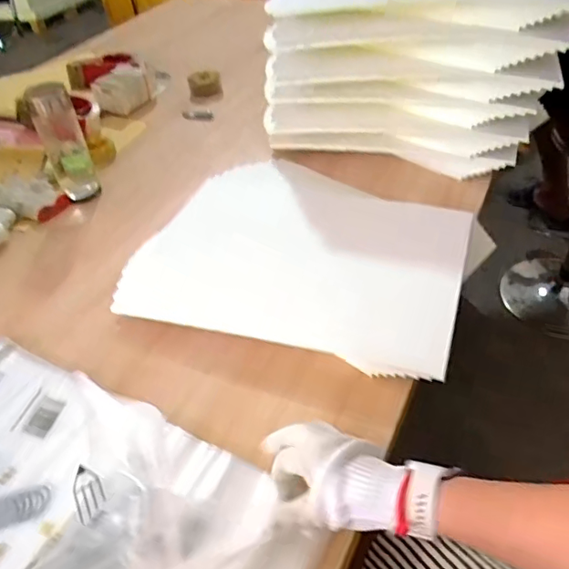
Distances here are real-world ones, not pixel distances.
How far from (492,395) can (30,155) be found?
1569mm

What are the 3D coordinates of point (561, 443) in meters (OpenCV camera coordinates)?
(0.927, 0.533, 1.769)

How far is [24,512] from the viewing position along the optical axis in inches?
20.01

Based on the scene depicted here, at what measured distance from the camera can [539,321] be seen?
1751mm

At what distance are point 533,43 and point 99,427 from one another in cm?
73.2

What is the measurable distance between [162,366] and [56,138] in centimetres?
49.4

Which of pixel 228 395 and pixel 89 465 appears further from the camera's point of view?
pixel 228 395

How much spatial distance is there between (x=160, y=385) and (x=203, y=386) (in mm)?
52

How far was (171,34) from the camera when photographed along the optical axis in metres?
1.670

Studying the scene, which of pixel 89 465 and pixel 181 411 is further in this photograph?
pixel 181 411

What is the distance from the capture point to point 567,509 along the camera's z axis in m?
0.358

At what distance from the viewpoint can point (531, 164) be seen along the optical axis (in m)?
2.517

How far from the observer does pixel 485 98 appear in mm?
781

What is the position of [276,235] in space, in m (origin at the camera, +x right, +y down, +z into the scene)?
(-0.012, -0.074, 0.802)

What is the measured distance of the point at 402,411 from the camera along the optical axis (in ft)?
1.851

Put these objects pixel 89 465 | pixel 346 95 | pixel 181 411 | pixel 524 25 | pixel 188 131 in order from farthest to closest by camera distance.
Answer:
pixel 188 131, pixel 346 95, pixel 524 25, pixel 181 411, pixel 89 465

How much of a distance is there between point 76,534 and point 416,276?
1.617ft

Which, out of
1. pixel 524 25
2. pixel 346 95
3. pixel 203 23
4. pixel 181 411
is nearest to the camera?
pixel 181 411

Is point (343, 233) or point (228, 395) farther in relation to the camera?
point (343, 233)

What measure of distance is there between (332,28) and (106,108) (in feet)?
2.090

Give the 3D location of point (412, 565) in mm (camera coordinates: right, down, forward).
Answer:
(129, 283, 531)

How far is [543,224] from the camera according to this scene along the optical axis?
182.9cm

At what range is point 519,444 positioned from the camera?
182.2 cm
